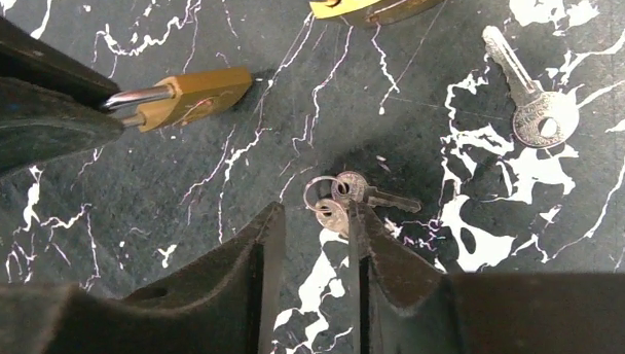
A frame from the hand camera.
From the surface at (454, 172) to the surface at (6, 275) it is 11.6 in.
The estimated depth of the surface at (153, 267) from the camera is 9.3 in.
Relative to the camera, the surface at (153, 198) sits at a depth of 8.8 in.
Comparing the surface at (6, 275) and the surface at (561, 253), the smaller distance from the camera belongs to the surface at (561, 253).
